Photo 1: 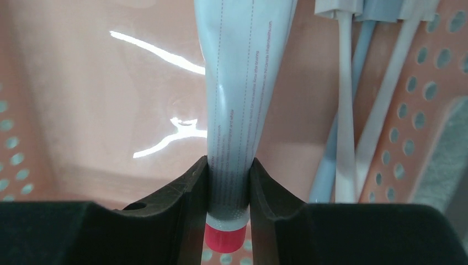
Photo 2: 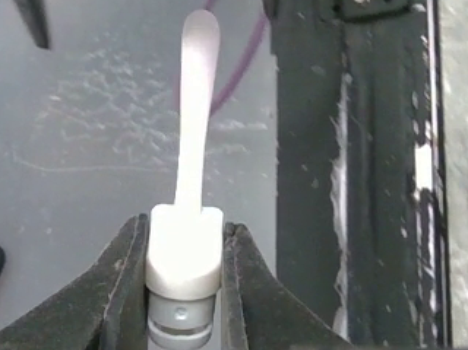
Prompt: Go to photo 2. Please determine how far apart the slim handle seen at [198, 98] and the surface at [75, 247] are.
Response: The distance of the slim handle seen at [198, 98] from the surface at [75, 247] is about 48.7 cm.

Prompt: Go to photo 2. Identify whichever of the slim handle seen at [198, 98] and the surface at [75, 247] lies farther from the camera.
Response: Of the slim handle seen at [198, 98] and the surface at [75, 247], the more distant from the viewpoint is the surface at [75, 247].

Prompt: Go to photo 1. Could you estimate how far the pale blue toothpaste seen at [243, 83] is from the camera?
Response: The estimated depth of the pale blue toothpaste seen at [243, 83] from the camera is 10.2 cm.

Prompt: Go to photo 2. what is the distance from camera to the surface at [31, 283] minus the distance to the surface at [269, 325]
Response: The difference in camera distance, the surface at [31, 283] minus the surface at [269, 325], is 52.2 cm.

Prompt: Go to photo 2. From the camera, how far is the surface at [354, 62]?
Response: The scene depth at the surface at [354, 62] is 48.6 cm.

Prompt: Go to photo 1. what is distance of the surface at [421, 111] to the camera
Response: The scene depth at the surface at [421, 111] is 11.7 cm.

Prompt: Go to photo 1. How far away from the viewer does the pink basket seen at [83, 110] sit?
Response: The pink basket seen at [83, 110] is at a depth of 18.8 cm.

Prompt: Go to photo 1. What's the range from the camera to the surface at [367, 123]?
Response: From the lens, the surface at [367, 123] is about 14.5 cm away.

